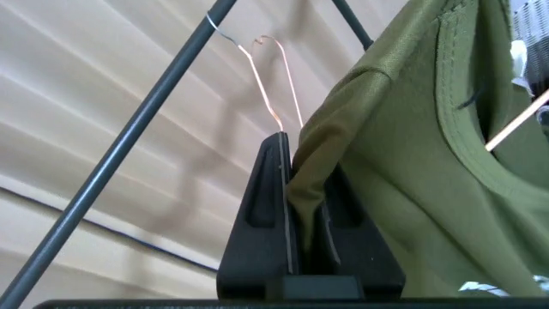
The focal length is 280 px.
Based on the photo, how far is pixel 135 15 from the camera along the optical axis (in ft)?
1.856

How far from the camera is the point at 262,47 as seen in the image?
2.412 feet

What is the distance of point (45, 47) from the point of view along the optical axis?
50.5 centimetres

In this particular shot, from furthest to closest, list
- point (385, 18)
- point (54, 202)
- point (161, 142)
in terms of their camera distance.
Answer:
point (385, 18) > point (161, 142) > point (54, 202)

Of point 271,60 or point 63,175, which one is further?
point 271,60

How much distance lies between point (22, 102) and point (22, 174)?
0.428ft

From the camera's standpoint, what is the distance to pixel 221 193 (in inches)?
28.55

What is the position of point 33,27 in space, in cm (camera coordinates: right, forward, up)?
(-43.5, 49.8, 23.1)

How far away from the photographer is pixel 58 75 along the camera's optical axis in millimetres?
516

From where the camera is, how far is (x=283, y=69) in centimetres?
78.5

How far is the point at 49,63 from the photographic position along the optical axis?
508 mm

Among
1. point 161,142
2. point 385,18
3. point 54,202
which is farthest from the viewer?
point 385,18

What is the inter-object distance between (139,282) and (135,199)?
232 mm

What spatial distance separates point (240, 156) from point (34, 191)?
45.4cm

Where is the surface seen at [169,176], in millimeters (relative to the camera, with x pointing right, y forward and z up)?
(-247, 661, -52)

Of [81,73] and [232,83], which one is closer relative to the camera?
[81,73]

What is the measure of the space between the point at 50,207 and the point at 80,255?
14.1 cm

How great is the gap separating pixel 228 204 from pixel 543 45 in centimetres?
113.3

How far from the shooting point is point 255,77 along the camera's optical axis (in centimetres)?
77.9

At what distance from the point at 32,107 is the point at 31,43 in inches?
4.53

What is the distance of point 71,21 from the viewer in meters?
0.518

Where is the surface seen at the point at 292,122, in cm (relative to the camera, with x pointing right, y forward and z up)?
(6.5, 88.3, 10.3)
